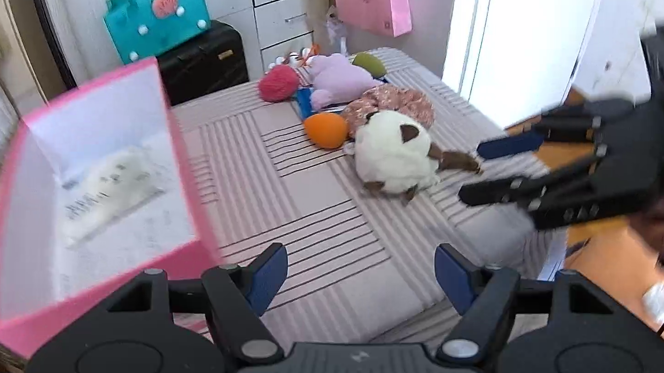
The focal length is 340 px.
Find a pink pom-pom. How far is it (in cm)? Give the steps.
Position in the image: (280, 83)
Opposite edges: (263, 99), (294, 70)
Apparent span = √((294 − 263)² + (99 − 70)²) = 42 px
Real span ≈ 5.8 cm
Distance from the camera = focal length × real span ÷ apparent span = 340 × 5.8 ÷ 42 = 47.0 cm
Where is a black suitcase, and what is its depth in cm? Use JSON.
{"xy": [209, 62], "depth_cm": 92.2}
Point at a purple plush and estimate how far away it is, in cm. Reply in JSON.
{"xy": [338, 81], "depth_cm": 41.1}
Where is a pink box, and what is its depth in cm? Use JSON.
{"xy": [89, 130], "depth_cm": 33.1}
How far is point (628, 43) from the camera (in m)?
1.137
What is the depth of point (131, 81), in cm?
33.3
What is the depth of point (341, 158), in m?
0.381
